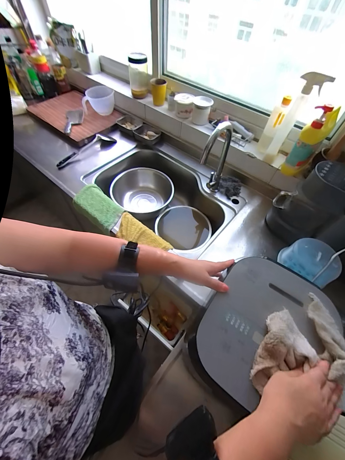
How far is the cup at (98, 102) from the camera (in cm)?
112.1
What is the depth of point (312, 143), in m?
0.656
